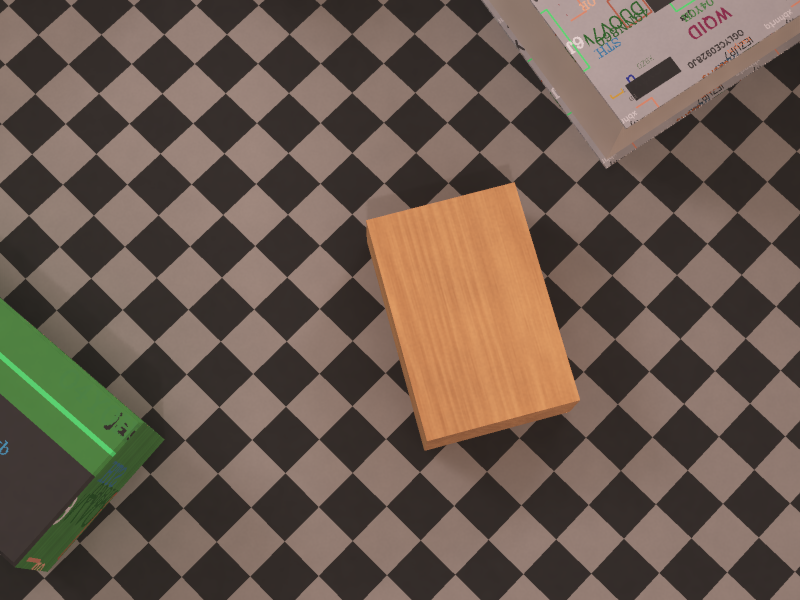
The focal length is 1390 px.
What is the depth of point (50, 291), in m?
0.386
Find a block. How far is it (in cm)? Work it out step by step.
Position in the image: (470, 316)
Opposite edges: (440, 201), (503, 429)
Span in the image = sqrt((503 - 440)^2 + (429 - 201)^2) = 237 px
True span ≈ 6.3 cm
Depth = focal length * true span / span in the image = 1390 * 6.3 / 237 = 36.9 cm
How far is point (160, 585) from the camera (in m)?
0.369
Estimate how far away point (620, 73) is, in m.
0.367
